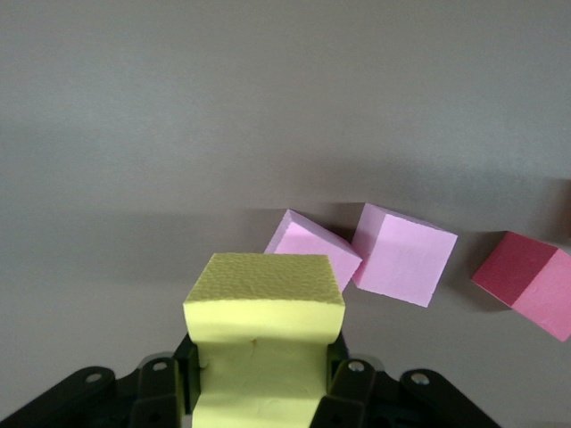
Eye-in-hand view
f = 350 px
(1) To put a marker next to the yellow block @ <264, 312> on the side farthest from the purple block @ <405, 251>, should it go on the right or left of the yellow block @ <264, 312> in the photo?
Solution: Left
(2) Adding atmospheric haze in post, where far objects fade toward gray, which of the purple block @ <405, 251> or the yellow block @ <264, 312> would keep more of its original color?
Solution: The yellow block
